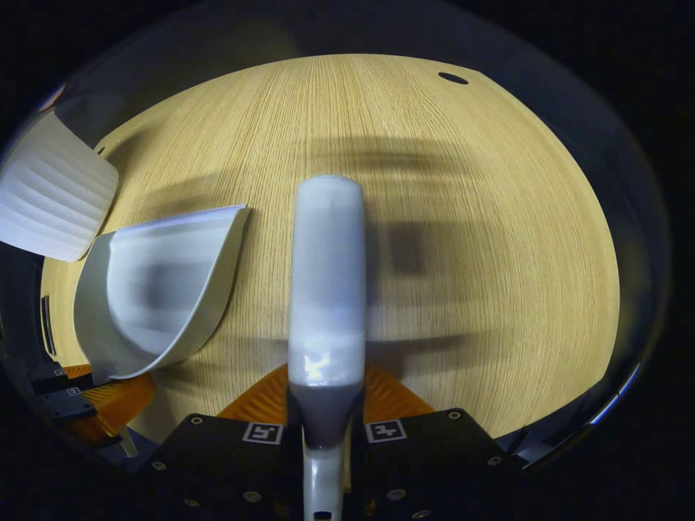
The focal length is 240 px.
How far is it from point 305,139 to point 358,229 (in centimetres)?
14.1

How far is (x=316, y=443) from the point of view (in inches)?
3.45

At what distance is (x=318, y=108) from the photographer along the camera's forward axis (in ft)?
0.684

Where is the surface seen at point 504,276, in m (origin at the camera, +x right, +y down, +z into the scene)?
(0.120, 0.010, 0.152)

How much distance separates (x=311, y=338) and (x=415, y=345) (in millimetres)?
78

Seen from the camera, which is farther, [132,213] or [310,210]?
[132,213]

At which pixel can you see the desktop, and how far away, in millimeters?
(491,253), 157 millimeters

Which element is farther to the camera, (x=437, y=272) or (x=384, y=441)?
(x=437, y=272)

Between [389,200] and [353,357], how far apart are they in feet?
0.413

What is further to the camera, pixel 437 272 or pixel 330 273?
pixel 437 272

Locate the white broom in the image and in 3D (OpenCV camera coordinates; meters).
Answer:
(328, 282), at (-0.008, 0.011, 0.106)

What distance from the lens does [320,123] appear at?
0.659 feet

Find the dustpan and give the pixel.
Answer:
(158, 289)

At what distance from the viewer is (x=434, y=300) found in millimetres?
148

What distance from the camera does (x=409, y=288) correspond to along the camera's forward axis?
152mm

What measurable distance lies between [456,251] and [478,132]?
0.170m

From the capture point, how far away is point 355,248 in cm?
11.4

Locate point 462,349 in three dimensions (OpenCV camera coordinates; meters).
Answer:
(0.082, 0.066, 0.139)

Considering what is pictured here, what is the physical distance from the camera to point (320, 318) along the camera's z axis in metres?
0.101

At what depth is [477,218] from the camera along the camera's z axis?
0.544 feet
